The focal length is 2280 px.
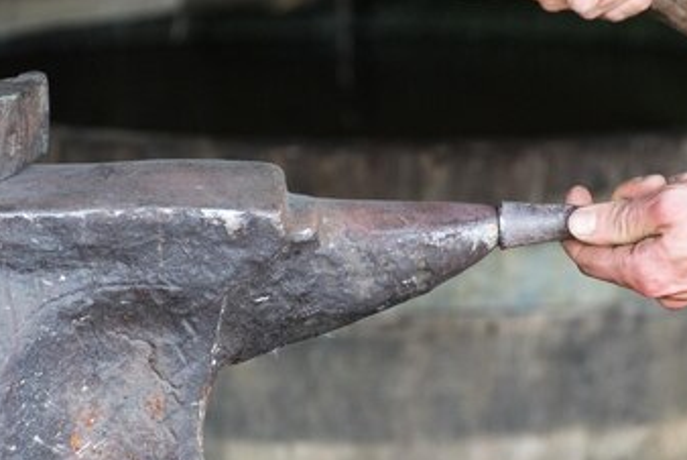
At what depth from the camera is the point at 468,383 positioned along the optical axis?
9.27 feet

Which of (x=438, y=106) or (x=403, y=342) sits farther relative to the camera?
(x=438, y=106)

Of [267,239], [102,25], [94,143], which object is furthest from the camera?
[102,25]

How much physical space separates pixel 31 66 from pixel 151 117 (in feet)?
0.70

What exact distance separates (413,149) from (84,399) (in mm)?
1076

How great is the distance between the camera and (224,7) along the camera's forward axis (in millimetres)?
3858

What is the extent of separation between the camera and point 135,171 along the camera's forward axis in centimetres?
169

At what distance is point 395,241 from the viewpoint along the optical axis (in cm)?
168

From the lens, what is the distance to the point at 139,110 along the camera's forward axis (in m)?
3.71

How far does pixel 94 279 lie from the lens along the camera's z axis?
64.2 inches

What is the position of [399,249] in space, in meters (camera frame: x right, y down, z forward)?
(0.04, 0.01, 1.69)

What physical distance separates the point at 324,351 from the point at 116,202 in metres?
1.20

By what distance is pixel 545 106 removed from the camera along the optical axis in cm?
377

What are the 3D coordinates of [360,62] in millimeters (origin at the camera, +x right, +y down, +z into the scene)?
(30, -294, 3983)

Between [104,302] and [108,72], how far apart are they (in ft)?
7.06

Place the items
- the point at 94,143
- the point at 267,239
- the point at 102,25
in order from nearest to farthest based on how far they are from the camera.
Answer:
the point at 267,239, the point at 94,143, the point at 102,25

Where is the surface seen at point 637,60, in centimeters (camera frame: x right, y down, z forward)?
(50, -29, 385)

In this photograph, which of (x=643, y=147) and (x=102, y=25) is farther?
(x=102, y=25)

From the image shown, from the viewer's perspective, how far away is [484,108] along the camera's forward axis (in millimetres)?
3780

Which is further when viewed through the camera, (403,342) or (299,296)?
(403,342)

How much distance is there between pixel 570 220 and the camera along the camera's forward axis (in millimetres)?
1797

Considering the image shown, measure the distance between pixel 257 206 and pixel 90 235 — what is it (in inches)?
4.7

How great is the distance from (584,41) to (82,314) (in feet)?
7.85
